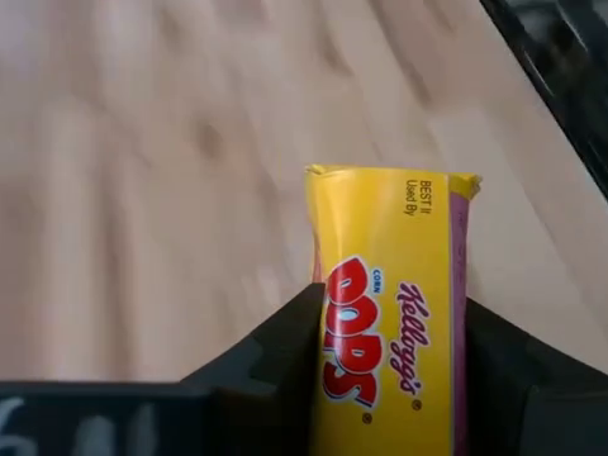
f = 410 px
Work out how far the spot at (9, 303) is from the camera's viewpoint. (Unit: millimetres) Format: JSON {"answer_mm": 277}
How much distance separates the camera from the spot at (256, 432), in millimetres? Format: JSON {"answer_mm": 46}
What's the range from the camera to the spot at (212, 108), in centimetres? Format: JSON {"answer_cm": 33.6}
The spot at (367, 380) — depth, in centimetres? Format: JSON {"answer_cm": 7.3}
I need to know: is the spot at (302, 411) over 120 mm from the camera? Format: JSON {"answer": false}
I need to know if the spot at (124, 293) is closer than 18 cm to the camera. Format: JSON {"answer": false}
